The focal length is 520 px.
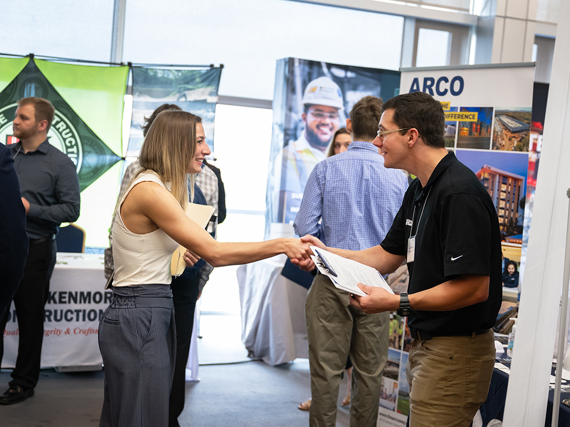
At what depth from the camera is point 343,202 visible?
270 centimetres

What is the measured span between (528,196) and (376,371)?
3572mm

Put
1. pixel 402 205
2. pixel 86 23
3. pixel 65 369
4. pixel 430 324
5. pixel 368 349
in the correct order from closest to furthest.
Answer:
pixel 430 324, pixel 402 205, pixel 368 349, pixel 65 369, pixel 86 23

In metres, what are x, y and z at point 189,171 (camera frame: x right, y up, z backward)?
(-0.39, 0.18, -2.17)

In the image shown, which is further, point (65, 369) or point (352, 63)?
point (352, 63)

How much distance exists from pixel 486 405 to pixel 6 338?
3.22 meters

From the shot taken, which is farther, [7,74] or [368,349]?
[7,74]

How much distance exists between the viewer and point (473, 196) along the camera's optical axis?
4.97 feet

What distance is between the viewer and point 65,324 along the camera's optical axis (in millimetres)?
3778

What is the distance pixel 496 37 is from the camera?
5.36m

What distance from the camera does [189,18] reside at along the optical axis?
5.26 meters

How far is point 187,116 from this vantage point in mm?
1827

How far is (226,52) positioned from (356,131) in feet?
9.99

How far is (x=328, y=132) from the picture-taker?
4828 millimetres

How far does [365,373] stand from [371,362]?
67 mm

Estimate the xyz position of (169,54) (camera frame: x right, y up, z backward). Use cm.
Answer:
(-116, 161, -526)

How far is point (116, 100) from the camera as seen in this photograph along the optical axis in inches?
179

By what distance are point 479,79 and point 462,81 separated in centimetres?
10

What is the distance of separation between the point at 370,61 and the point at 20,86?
3.48 metres

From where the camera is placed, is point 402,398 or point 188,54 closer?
point 402,398

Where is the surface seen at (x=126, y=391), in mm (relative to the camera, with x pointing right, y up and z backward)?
(-500, -561, -1650)

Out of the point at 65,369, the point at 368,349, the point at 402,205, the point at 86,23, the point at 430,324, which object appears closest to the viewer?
the point at 430,324

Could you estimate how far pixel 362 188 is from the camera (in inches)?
106
